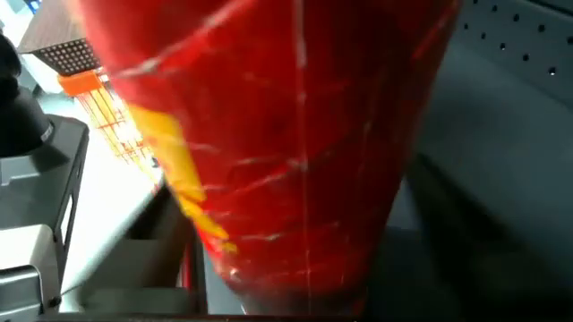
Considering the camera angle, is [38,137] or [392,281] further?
[38,137]

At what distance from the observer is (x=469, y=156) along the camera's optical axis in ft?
0.704

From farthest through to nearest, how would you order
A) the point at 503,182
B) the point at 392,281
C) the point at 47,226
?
the point at 47,226 → the point at 503,182 → the point at 392,281

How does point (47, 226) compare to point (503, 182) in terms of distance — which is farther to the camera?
point (47, 226)

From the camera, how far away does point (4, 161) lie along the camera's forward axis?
0.340 meters

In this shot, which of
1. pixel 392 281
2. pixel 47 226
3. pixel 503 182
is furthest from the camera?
pixel 47 226

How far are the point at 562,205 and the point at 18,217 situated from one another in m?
0.483

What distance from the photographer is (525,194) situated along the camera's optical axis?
0.624 ft

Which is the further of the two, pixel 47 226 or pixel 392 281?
pixel 47 226

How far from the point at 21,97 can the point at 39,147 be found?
0.062m

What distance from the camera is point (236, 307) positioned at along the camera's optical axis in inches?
6.36

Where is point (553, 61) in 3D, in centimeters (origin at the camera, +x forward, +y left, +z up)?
(20.2, -18.7, 7.1)

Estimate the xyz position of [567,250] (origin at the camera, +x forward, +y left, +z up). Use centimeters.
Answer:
(16.1, -15.7, -5.0)

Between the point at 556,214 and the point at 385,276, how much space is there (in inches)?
4.56

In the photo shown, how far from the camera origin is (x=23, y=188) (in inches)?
13.53

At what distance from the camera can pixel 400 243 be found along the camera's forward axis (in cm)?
17.5

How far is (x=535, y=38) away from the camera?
0.675ft

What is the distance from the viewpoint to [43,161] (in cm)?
36.3

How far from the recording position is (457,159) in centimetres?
21.6

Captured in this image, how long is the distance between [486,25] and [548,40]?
0.052 m

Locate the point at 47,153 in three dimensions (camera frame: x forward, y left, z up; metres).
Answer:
(0.369, 0.308, 0.011)

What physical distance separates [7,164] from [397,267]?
43.9cm
